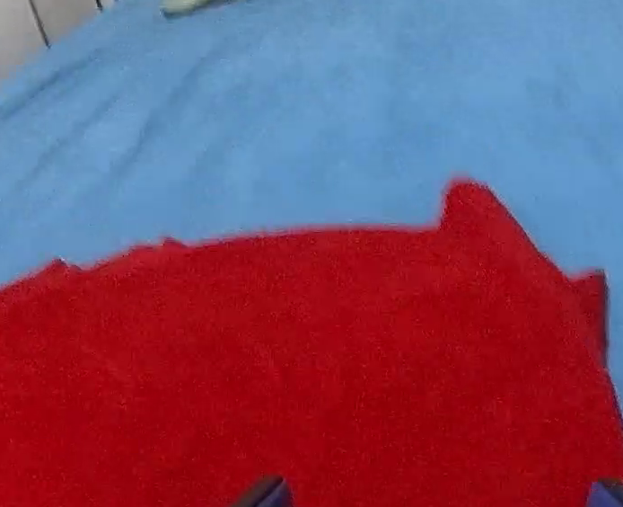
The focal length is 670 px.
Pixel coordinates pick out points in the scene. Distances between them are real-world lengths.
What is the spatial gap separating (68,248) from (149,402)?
0.624ft

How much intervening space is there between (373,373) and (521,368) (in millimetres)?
37

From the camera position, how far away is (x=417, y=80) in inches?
15.35

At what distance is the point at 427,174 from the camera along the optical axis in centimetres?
28.1

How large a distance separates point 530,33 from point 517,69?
75 mm

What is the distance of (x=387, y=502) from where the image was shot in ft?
0.440

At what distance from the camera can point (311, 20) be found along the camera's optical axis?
63.2cm

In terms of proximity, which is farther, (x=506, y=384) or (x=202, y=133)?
(x=202, y=133)

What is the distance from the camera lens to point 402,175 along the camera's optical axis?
0.288 m

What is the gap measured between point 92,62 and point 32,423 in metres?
0.763

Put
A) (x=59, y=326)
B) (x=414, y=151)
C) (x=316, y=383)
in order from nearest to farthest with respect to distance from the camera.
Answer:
(x=316, y=383), (x=59, y=326), (x=414, y=151)

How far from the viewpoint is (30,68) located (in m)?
0.972

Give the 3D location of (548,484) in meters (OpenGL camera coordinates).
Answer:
(0.047, -0.047, -0.123)

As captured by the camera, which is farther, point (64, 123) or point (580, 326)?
point (64, 123)

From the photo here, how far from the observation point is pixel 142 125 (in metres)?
0.497

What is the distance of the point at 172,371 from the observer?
188 mm

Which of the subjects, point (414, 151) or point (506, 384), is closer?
point (506, 384)

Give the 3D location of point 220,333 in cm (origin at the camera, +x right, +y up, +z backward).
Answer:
(-2.7, -2.3, -19.5)

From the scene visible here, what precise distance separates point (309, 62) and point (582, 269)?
0.348 meters

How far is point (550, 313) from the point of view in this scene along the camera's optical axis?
0.532ft

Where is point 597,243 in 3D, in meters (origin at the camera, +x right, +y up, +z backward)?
(0.093, 0.005, -0.206)

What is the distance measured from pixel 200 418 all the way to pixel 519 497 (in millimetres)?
86

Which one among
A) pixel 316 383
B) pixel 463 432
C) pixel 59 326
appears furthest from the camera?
pixel 59 326
